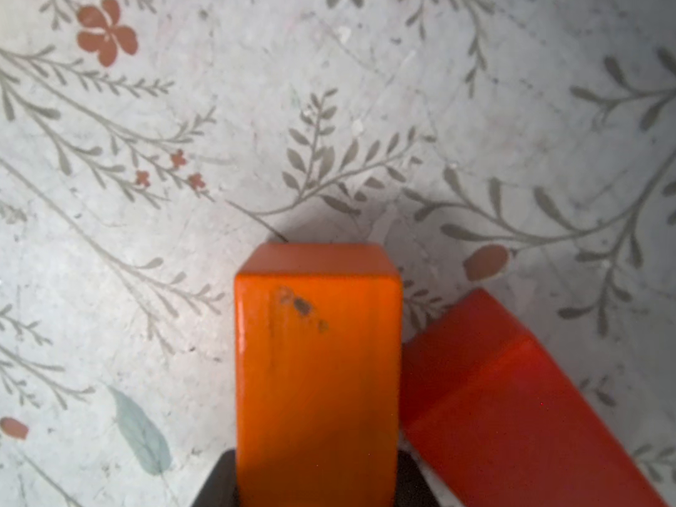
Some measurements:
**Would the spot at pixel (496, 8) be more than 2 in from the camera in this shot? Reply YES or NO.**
YES

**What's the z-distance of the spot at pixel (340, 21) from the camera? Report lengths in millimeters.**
Looks like 93 mm.

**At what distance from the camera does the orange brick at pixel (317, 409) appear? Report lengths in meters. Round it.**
The depth is 0.08 m.

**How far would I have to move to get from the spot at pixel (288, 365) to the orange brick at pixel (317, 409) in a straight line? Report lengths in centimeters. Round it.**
Just about 1 cm.

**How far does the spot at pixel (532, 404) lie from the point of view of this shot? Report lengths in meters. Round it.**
0.08 m from the camera.

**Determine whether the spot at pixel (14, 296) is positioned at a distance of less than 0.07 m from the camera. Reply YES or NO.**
NO

